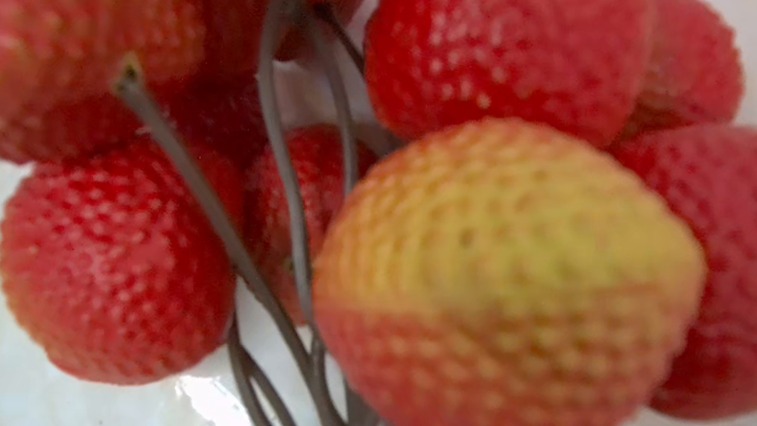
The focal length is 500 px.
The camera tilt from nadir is 18°.
